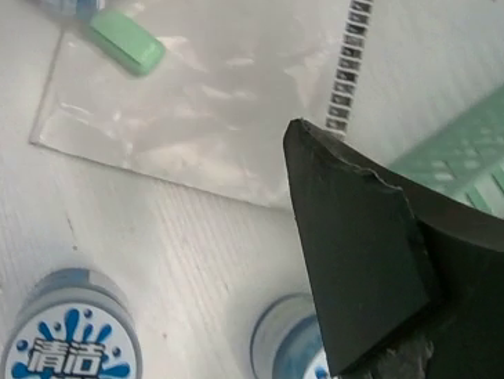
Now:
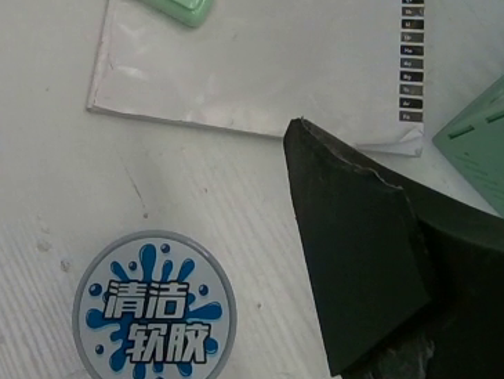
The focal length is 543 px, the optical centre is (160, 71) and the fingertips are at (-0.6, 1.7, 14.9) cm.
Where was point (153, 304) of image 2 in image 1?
[72, 361]
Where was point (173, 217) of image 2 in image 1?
[100, 252]
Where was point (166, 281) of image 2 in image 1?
[85, 342]
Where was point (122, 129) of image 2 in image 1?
[62, 165]
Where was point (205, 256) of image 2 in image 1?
[121, 322]
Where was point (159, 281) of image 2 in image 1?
[79, 341]
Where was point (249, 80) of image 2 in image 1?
[185, 134]
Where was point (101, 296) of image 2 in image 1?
[26, 352]
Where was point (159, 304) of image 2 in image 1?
[77, 362]
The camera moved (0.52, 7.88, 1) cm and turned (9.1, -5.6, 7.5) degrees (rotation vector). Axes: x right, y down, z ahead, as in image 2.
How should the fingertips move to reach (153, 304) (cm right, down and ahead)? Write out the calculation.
In image 1: (72, 361)
Lens distortion: small
With the camera's turn undone = (72, 361) rotated by (-9.1, 5.6, -7.5) degrees = (167, 487)
Shift in y = 487 - 304 = 183 px
Pixels from centre = 487 - 71 = 416 px
Depth = (focal length * move down - pixels from centre * move ahead) / shift = (543 * 7.88 - 416 * 1) / 183 = (4278.84 - 416) / 183 = 3862.84 / 183 = 21.1 cm
Right of the camera = (x - centre x) * depth / focal length = (153 - 160) * 21.1 / 543 = -0.3 cm
Down from the camera = (y - centre y) * depth / focal length = (304 - 71) * 21.1 / 543 = 9.1 cm
Offset = (right, down, depth) - fingertips = (-0.3, 9.1, 21.1) - (-0.6, 1.7, 14.9) = (0.3, 7.4, 6.2) cm
If I closed now, would that point be between the fingertips? no
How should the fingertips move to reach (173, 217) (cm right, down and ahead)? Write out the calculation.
In image 1: (100, 252)
Lens distortion: small
With the camera's turn undone = (100, 252) rotated by (-9.1, 5.6, -7.5) degrees = (183, 356)
Shift in y = 356 - 217 = 139 px
Pixels from centre = 356 - 71 = 285 px
Depth = (focal length * move down - pixels from centre * move ahead) / shift = (543 * 7.88 - 285 * 1) / 139 = (4278.84 - 285) / 139 = 3993.84 / 139 = 28.7 cm
Right of the camera = (x - centre x) * depth / focal length = (173 - 160) * 28.7 / 543 = 0.7 cm
Down from the camera = (y - centre y) * depth / focal length = (217 - 71) * 28.7 / 543 = 7.7 cm
Offset = (right, down, depth) - fingertips = (0.7, 7.7, 28.7) - (-0.6, 1.7, 14.9) = (1.3, 6.0, 13.8) cm
If I closed now, would that point be between the fingertips? no
